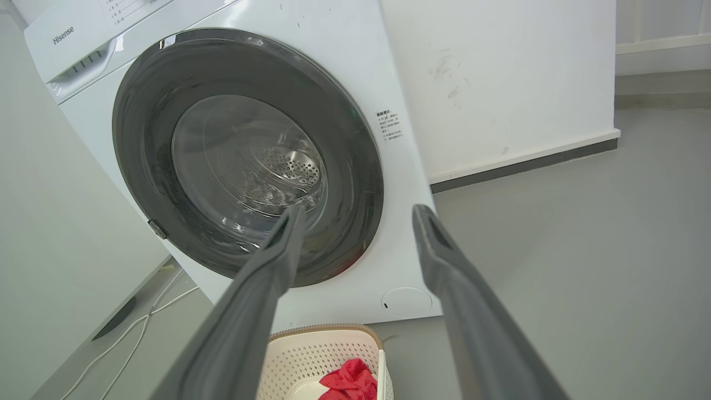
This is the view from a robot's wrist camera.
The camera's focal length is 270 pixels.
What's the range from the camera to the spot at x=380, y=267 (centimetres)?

57.7 centimetres from the camera.

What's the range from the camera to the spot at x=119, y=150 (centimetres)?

47.3 centimetres from the camera.

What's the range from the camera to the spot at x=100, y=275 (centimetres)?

106.7 centimetres from the camera.

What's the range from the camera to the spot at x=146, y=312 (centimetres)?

114.3 centimetres from the camera.

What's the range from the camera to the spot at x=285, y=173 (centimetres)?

54.4 centimetres from the camera.

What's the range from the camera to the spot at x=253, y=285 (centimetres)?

7.7 centimetres from the camera.

